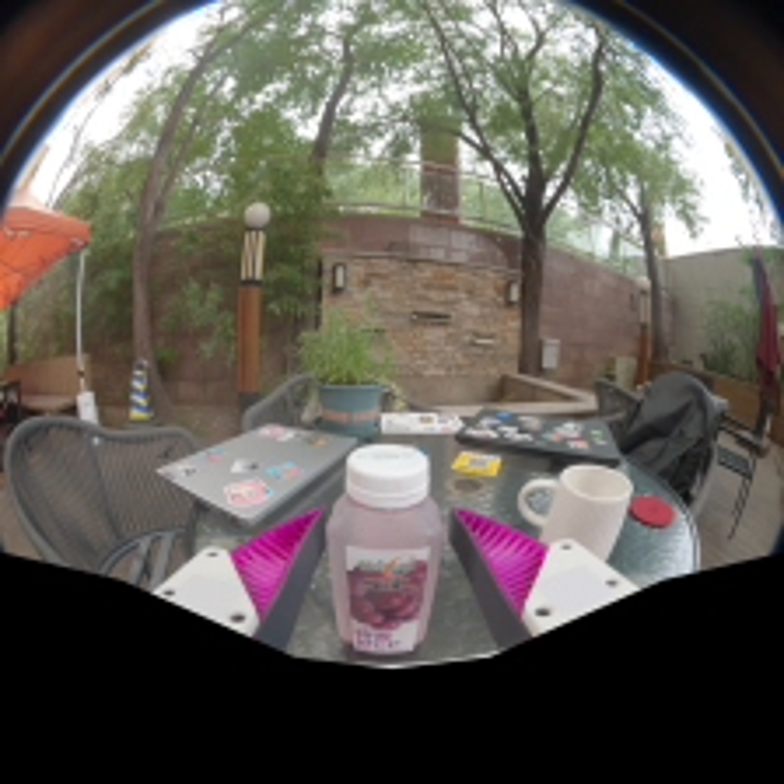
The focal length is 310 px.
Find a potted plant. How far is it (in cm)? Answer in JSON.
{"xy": [348, 362], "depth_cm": 61.4}
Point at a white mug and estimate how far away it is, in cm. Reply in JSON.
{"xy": [589, 505], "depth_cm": 22.2}
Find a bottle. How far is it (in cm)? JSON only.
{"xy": [386, 533], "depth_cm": 12.7}
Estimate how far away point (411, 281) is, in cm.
342.6
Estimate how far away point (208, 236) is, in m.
2.375
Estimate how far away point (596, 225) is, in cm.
366.4
